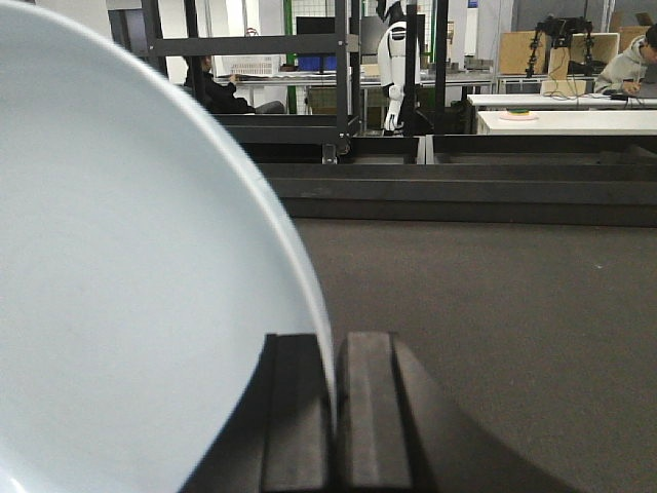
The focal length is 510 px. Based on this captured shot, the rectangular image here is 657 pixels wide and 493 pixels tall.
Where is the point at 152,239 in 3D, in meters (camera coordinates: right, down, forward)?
(-0.047, 0.003, 0.136)

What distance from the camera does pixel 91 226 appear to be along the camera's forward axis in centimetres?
13.9

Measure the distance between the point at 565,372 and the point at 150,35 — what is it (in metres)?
1.543

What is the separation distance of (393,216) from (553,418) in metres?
0.548

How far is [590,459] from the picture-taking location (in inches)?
17.21

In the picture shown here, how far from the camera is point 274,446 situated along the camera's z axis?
7.4 cm

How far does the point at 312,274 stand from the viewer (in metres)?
0.109

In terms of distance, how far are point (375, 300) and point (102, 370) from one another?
57.9cm

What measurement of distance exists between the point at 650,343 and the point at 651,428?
0.157 m

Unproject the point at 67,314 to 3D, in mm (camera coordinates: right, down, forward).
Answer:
(-73, 24, 143)

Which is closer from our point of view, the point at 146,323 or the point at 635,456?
the point at 146,323

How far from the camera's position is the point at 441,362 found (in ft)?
1.895

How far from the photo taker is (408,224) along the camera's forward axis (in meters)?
0.963

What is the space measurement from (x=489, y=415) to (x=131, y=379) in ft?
1.426

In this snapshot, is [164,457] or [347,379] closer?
[347,379]

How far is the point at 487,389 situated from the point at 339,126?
110.4cm

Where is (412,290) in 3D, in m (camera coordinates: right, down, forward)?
(0.122, 0.087, 0.733)

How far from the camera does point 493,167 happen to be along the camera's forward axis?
3.698ft

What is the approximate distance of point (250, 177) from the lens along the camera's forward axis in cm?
10.6

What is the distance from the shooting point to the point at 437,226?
0.956 meters

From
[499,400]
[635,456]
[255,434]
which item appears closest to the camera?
[255,434]

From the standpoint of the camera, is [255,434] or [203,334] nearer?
[255,434]

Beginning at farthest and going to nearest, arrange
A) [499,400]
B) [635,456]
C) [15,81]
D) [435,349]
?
[435,349] → [499,400] → [635,456] → [15,81]
